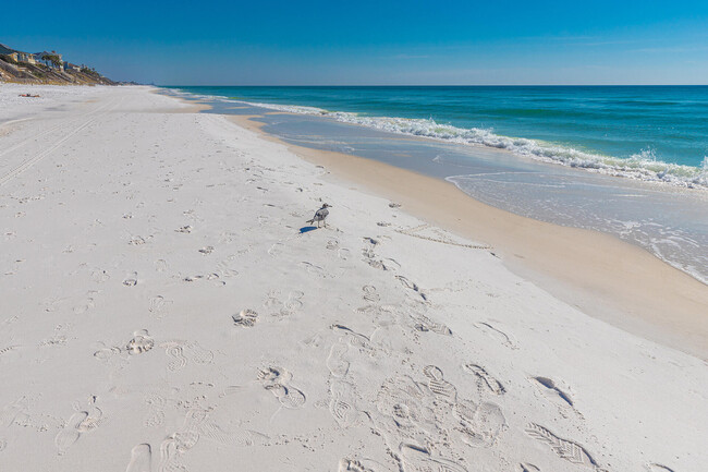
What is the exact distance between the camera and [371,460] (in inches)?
89.7

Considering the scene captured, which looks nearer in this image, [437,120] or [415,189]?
[415,189]

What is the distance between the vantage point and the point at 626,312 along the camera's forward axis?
4.58 meters

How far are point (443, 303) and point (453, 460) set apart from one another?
1936mm

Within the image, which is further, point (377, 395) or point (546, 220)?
point (546, 220)

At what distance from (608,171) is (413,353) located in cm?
1309

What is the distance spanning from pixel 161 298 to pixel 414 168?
10.4 meters

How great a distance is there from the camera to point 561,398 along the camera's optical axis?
114 inches

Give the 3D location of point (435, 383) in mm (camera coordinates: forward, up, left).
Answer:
(2926, -1178, -650)

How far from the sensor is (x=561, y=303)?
4605 millimetres

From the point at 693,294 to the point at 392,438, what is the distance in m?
5.15

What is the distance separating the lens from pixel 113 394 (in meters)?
2.62

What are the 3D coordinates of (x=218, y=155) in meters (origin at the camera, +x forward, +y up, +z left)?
(11.09, 2.45, 4.12)

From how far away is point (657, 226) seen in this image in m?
7.53

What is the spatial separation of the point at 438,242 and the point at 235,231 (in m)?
3.30

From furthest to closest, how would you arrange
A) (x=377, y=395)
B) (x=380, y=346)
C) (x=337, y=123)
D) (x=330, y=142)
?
(x=337, y=123), (x=330, y=142), (x=380, y=346), (x=377, y=395)

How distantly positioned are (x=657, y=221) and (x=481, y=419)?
773cm

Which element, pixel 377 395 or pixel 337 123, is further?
pixel 337 123

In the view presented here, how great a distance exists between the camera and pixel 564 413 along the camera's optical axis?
273 centimetres

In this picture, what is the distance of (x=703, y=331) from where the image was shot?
4242mm

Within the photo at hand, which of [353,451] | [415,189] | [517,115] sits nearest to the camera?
[353,451]

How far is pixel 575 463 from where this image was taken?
237cm

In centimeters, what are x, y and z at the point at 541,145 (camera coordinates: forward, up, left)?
(1823, 451, -938)
